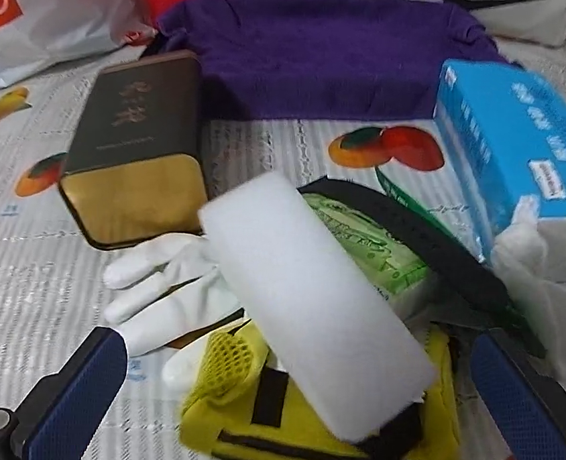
How far off is the dark tin box at (137,158) from whoever took this picture? Tell me briefly.
About 19.2 centimetres.

how far away is the blue tissue pack at (536,158) from the camera in this shot
Tell me briefly.
Roughly 18.6 centimetres.

From this vantage point, how far off is the green wipes pack at (365,243)? Tell me briefly.
15.7 centimetres, roughly.

